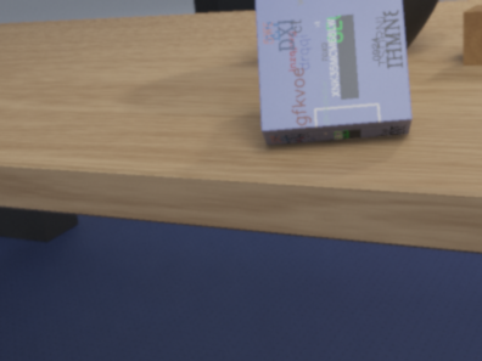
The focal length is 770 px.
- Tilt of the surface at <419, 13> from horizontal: 59°
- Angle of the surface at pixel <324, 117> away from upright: 32°
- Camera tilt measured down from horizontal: 18°
